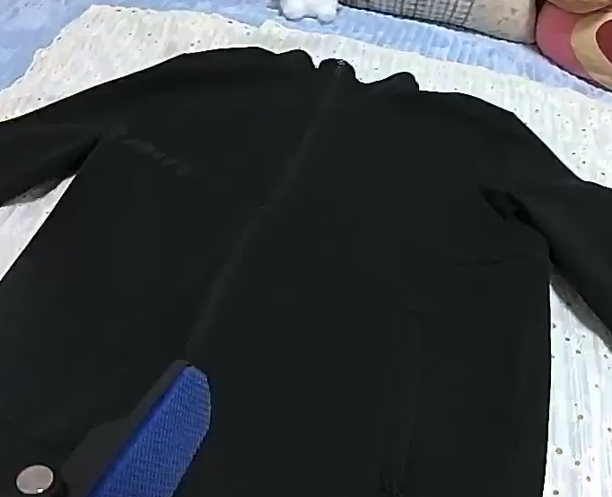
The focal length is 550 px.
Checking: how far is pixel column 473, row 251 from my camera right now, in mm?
The camera sees pixel column 473, row 251 at a depth of 483 millimetres.
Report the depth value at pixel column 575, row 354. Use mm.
In camera coordinates, pixel column 575, row 354 has a depth of 425 millimetres.
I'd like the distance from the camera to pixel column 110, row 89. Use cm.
Seen from the camera, pixel column 110, row 89 lies at a depth of 65.4 centimetres.
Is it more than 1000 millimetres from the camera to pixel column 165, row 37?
No.
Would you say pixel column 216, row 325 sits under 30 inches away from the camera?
Yes.
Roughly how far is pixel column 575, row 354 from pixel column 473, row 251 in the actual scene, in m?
From pixel column 575, row 354 to pixel column 473, row 251 it is 0.133 metres.
